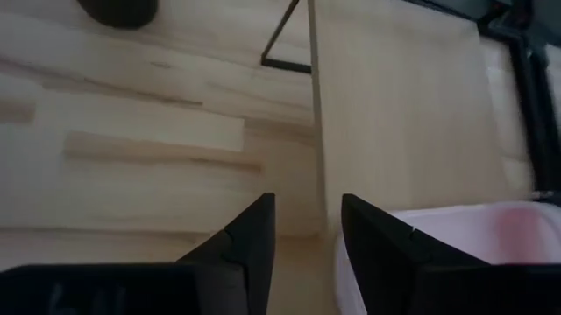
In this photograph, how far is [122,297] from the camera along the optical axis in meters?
0.036

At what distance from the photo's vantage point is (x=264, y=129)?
13.71 inches

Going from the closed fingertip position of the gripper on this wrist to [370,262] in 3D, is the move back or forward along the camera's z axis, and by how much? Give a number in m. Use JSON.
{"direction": "back", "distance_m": 0.031}

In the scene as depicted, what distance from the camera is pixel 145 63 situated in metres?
0.315

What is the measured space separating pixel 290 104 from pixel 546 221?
0.270 metres

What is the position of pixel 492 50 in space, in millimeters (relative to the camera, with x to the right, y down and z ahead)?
(417, -219, 557)

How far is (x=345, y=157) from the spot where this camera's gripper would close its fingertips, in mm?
106

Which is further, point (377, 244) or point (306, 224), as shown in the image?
point (306, 224)

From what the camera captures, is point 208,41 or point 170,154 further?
point 208,41

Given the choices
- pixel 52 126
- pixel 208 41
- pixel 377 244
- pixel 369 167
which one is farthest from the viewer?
pixel 208 41

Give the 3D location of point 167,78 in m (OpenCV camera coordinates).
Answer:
(-0.130, -0.093, 0.321)

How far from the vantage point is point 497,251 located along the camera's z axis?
224mm

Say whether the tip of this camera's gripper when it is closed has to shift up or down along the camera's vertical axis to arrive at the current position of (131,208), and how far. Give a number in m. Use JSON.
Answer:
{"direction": "down", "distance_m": 0.029}

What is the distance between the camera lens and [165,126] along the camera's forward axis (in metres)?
0.309

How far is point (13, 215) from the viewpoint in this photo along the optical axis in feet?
0.811

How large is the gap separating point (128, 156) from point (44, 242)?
103 mm

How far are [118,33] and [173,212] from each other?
0.207 meters

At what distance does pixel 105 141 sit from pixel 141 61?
0.321 feet

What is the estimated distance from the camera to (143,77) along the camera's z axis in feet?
1.021

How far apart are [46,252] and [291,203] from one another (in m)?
0.241

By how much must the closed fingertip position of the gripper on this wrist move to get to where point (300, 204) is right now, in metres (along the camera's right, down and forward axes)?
(0.012, 0.034, 0.235)

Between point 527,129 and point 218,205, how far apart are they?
1.949ft

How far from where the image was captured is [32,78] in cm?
27.4

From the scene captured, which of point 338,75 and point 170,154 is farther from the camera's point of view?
point 170,154

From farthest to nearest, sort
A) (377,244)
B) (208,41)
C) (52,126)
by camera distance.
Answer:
(208,41) > (52,126) > (377,244)

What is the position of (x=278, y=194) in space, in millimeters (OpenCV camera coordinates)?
(-5, 41, 337)

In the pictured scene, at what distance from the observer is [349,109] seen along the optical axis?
0.712 ft
